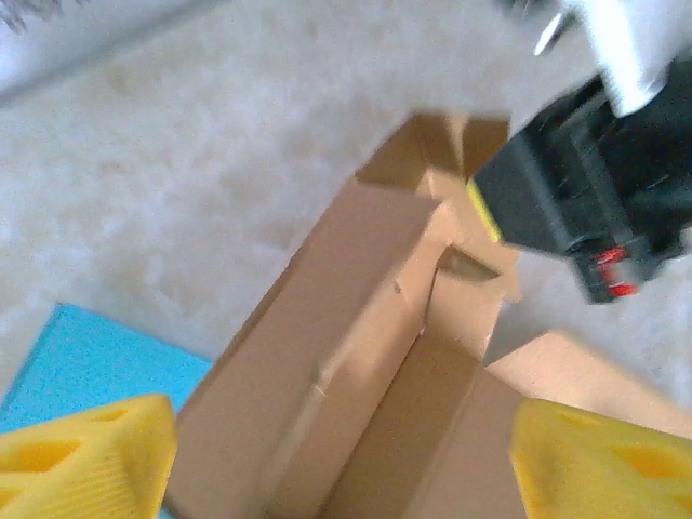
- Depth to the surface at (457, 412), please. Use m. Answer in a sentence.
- It's roughly 0.281m from the lens.
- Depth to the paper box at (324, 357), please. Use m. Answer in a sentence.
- It's roughly 0.159m from the lens.
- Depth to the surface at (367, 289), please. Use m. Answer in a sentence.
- It's roughly 0.167m from the lens.
